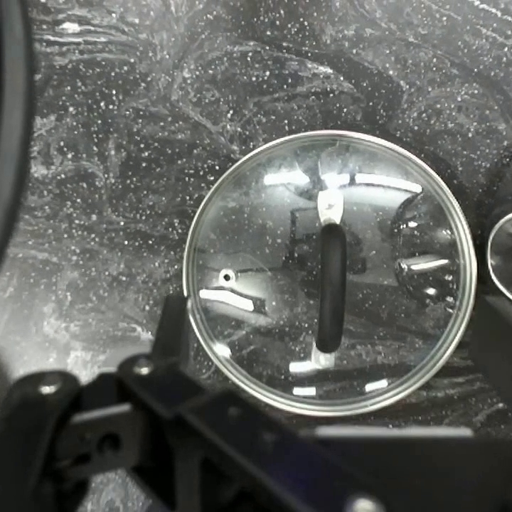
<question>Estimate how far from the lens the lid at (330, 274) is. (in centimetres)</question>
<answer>I'd estimate 24.7 centimetres.</answer>
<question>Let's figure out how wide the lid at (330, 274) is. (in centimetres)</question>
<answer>Roughly 17.2 centimetres.</answer>
